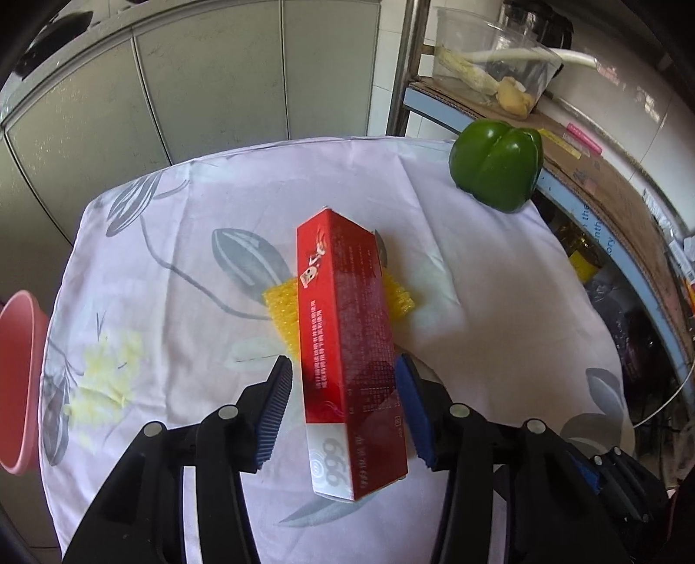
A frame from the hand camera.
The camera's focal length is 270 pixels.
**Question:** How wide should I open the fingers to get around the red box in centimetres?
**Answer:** 4.5 cm

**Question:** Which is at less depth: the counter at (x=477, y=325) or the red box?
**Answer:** the red box

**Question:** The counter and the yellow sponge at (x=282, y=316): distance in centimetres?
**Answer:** 12.7 cm

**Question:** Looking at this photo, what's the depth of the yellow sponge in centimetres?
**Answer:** 15.2 cm

